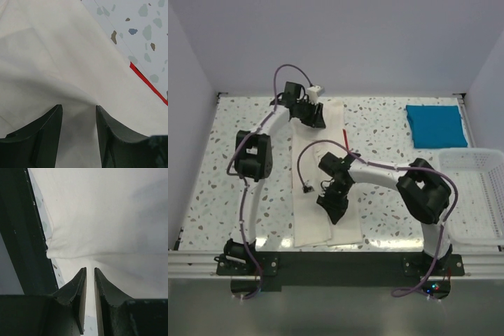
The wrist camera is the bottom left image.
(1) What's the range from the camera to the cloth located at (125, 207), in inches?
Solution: 5.0 inches
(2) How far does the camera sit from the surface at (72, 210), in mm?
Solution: 162 millimetres
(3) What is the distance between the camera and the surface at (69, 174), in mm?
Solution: 146 millimetres
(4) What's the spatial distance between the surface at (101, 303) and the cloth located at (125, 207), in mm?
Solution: 90 millimetres
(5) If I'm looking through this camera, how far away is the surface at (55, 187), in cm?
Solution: 16.3 centimetres
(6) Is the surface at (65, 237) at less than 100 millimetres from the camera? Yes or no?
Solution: no
